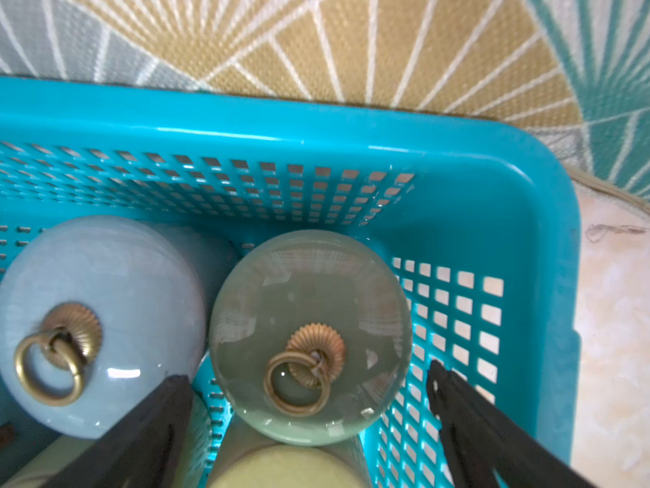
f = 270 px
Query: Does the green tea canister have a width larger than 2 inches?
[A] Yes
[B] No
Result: A
